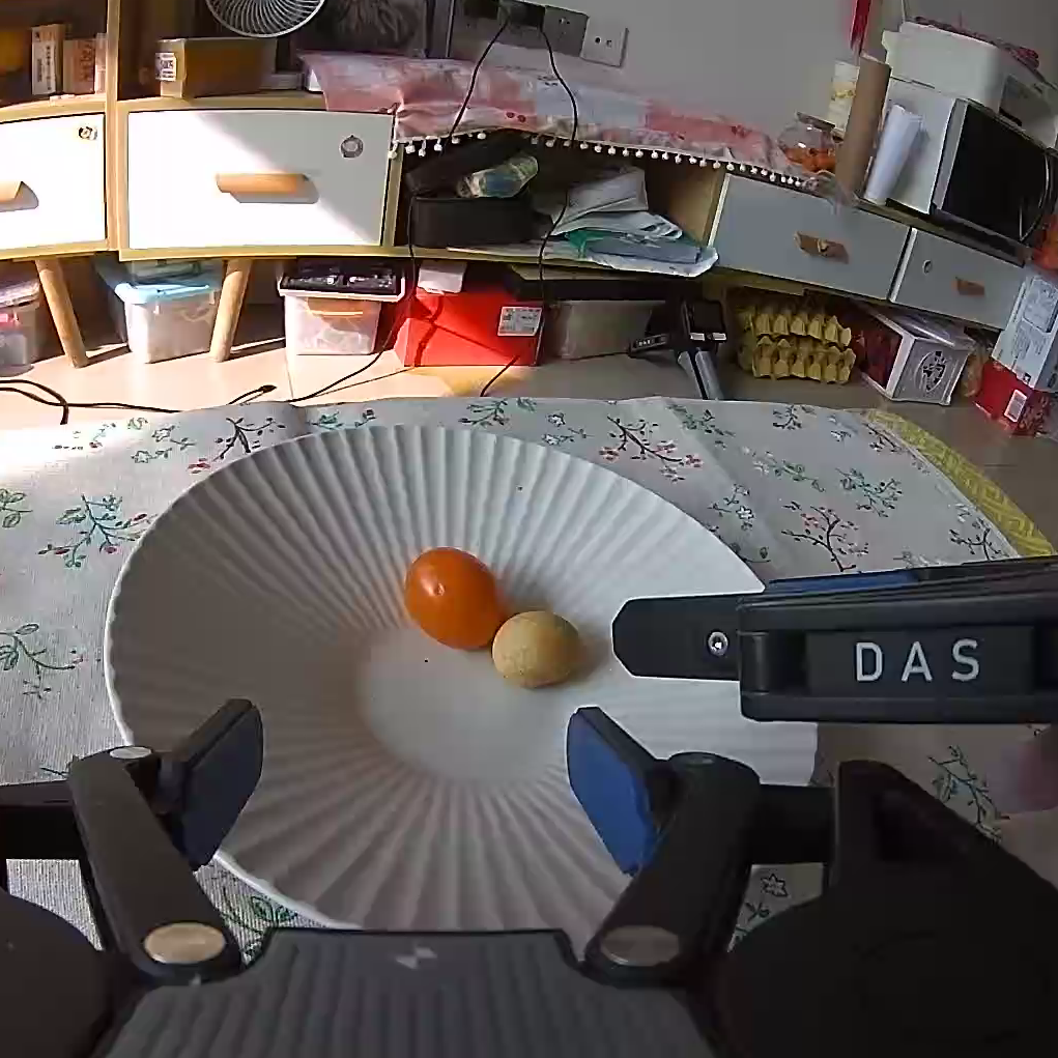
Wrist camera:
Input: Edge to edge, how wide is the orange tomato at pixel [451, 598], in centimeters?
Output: 3.4 cm
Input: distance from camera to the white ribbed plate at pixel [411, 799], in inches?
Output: 7.8 in
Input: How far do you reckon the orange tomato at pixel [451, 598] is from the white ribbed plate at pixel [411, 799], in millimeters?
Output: 67 mm
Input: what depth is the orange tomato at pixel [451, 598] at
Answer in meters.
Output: 0.240 m
